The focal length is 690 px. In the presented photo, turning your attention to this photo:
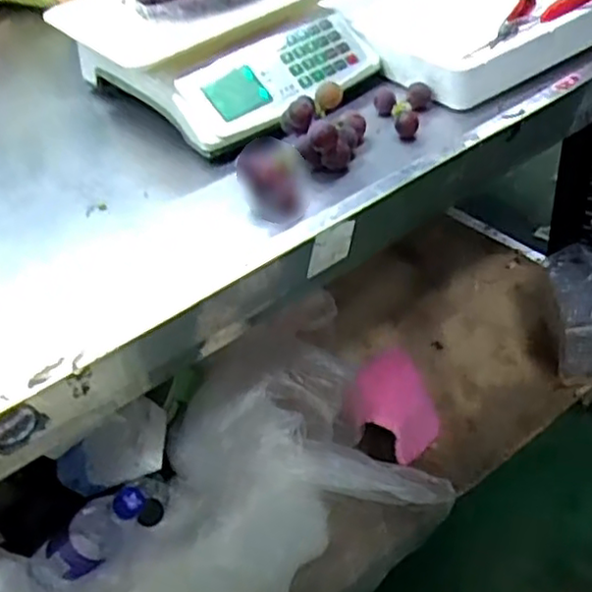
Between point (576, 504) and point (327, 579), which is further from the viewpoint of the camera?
point (576, 504)

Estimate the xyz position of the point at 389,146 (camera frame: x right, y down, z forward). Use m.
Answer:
(0.094, -0.148, 0.683)

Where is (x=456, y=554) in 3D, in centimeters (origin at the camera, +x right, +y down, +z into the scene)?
(29.1, 47.0, 121.3)

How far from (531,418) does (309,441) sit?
43.2cm

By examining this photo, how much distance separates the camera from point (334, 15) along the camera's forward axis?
77.8 centimetres

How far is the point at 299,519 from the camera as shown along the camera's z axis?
2.784ft

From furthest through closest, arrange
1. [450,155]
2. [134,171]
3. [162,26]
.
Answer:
[162,26] → [134,171] → [450,155]

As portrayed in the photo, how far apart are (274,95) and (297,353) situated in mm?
349

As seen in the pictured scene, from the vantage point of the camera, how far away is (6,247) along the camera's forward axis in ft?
2.091

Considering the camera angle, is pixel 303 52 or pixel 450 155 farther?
pixel 303 52

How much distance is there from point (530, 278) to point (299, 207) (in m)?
0.862

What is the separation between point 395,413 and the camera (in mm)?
997

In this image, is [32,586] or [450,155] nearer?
[450,155]

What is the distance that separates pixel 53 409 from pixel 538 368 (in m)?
0.893

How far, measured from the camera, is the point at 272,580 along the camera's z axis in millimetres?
833

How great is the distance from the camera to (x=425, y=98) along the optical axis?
2.336ft

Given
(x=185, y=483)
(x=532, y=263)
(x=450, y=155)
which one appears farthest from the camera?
(x=532, y=263)

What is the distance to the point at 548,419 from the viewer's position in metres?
1.077

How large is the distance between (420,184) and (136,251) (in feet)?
0.844

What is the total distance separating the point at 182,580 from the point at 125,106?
555 millimetres

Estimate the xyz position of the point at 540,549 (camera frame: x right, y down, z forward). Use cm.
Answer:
(45.6, 47.3, 123.3)

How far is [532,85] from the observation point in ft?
2.310

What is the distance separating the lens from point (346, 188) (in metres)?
0.643
